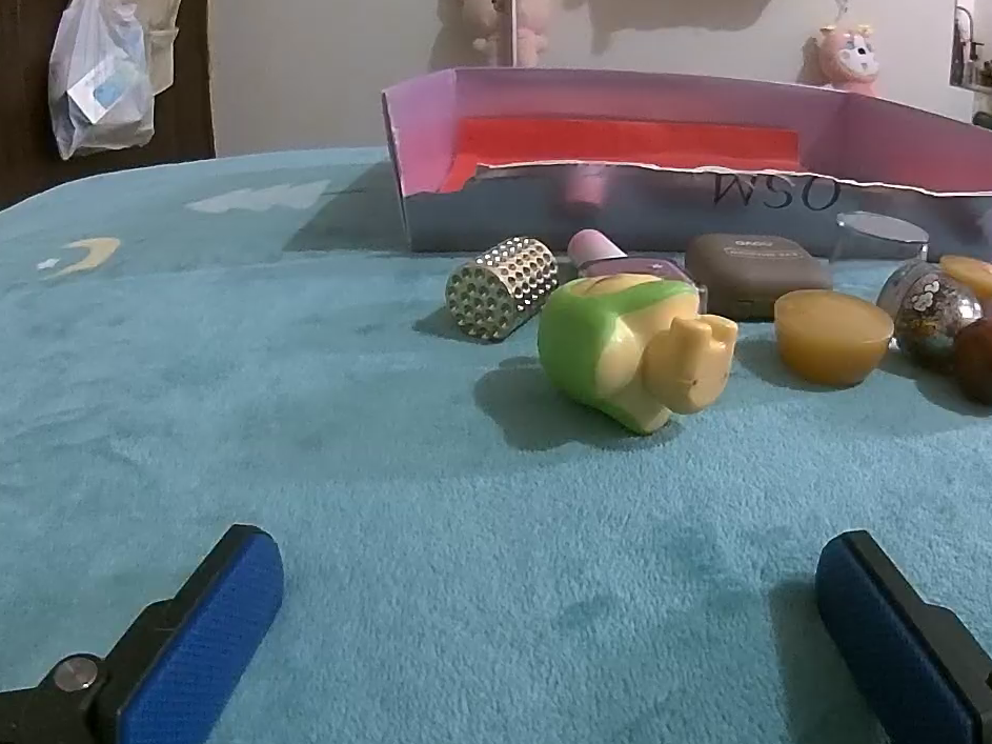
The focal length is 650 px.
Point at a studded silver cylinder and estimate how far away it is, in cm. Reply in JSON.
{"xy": [507, 281], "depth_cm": 19.2}
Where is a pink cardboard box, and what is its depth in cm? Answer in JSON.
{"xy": [946, 176], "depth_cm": 33.4}
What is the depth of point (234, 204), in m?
0.356
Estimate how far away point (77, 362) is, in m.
0.180
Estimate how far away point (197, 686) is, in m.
0.075
